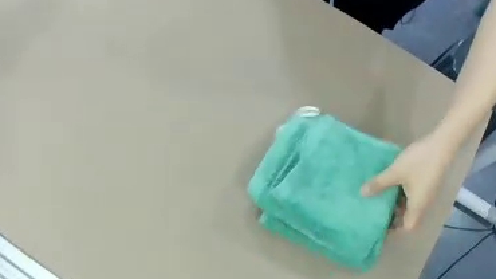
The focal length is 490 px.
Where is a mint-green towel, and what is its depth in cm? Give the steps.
Location: (317, 165)
Opposite edges: (265, 158), (392, 214)
Size in pixels = √((392 - 265)² + (214 - 158)²) = 139 px
Real size ≈ 19.0 cm
Depth = focal length · real size / size in pixels = 490 · 19.0 / 139 = 67.0 cm
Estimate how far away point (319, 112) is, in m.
0.734
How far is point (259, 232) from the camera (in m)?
0.680
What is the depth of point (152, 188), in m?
0.667
